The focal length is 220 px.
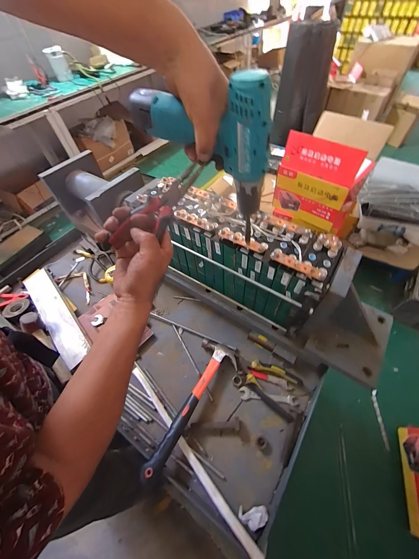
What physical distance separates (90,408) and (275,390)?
0.443m

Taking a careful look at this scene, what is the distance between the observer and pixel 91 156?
32.63 inches

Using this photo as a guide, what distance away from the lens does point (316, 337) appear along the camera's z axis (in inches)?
20.76

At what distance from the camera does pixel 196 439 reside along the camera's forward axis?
53.3 cm

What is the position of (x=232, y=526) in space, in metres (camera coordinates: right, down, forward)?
(0.043, 0.456, 0.415)

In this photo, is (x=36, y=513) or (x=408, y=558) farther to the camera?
(x=408, y=558)

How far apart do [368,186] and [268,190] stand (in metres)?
0.731

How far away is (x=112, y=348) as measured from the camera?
0.315 meters

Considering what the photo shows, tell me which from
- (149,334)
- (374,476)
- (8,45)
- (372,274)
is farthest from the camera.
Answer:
(8,45)

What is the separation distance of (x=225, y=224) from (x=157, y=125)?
0.819 feet

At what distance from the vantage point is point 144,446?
0.539 m

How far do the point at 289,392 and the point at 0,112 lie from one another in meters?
2.514

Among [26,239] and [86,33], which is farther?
[26,239]

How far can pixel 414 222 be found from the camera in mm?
1228

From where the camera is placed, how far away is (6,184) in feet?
6.903

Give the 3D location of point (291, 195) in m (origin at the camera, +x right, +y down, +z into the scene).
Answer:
(0.435, -0.443, 1.153)

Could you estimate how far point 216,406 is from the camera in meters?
0.568

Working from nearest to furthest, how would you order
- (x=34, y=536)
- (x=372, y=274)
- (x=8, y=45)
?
(x=34, y=536), (x=372, y=274), (x=8, y=45)

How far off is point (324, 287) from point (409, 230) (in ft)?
4.355

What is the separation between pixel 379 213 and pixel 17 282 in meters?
1.772

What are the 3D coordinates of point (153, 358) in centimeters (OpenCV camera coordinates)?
(-15.8, 22.6, 65.4)

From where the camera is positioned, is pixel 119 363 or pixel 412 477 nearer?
pixel 119 363

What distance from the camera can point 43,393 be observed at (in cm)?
43.9
